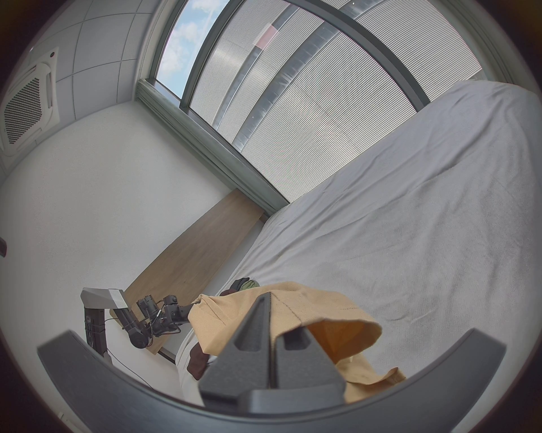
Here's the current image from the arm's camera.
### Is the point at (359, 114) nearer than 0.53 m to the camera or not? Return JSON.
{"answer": false}

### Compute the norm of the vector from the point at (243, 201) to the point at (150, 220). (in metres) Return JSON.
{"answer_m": 0.9}

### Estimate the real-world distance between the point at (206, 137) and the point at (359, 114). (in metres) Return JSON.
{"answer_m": 1.3}

